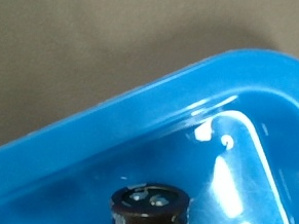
Pixel (118, 221) is how far from the camera?

135 millimetres.

Is pixel (214, 204) in excess of 300 millimetres from the lens? Return a boolean.

False

Compute the depth of pixel (117, 70) in camera coordinates.

156 millimetres.

Work out how far pixel (292, 11) is from the camera's viewpoint.

156 millimetres.

Guess how far pixel (80, 167) is from the lens.

159 millimetres.

